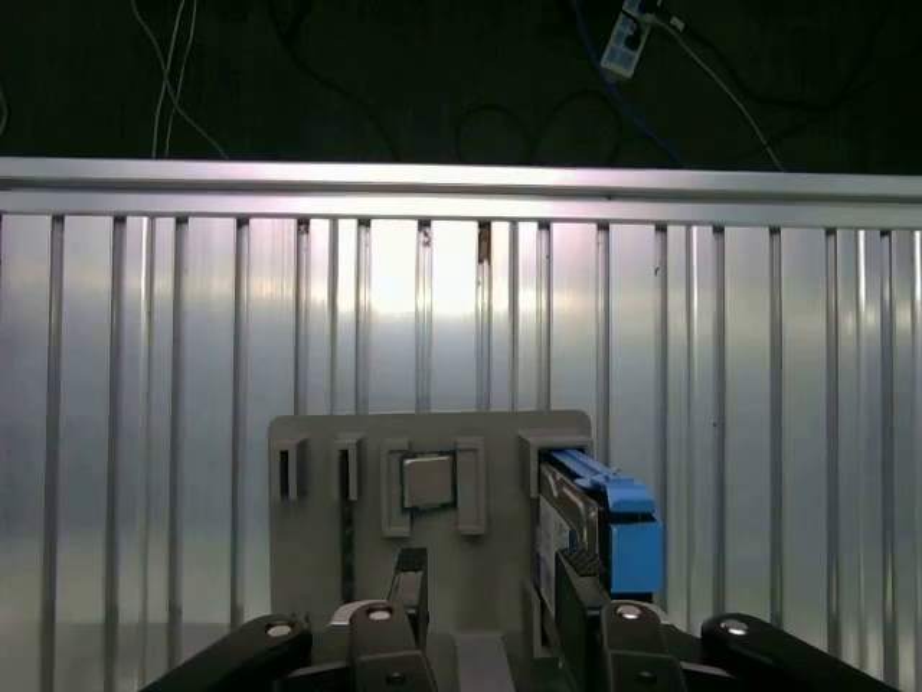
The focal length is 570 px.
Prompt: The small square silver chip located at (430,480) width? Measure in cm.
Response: Around 3.2 cm, I'd say.

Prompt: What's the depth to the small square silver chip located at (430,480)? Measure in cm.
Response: About 35.8 cm.

